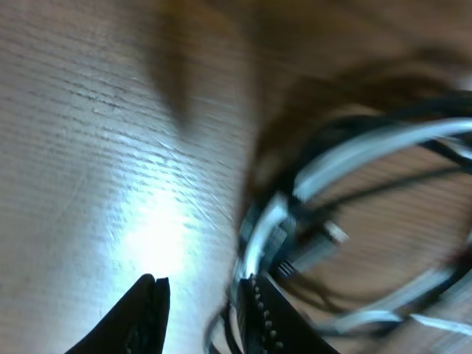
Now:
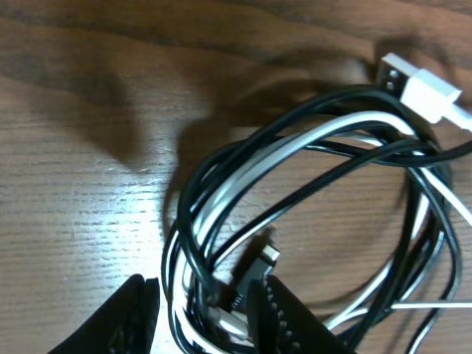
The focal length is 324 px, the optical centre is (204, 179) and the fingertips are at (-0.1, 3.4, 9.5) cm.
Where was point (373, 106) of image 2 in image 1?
out of view
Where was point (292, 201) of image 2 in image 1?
[374, 191]
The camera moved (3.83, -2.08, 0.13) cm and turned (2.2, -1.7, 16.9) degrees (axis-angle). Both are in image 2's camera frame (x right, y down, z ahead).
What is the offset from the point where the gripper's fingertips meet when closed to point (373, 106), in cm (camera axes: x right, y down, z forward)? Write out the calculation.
Match in image 1: out of view, so can't triangulate
Depth ≈ 11.4 cm
Right of the camera = (x − centre x) × depth / focal length = (373 − 204) × 11.4 / 324 = 5.9 cm
Down from the camera = (y − centre y) × depth / focal length = (106 − 179) × 11.4 / 324 = -2.6 cm
Offset = (right, down, depth) − fingertips = (5.9, -2.6, 11.4) − (-0.1, 3.4, 9.5) = (6.0, -6.0, 1.9) cm
If I closed now, would that point be between the fingertips? no
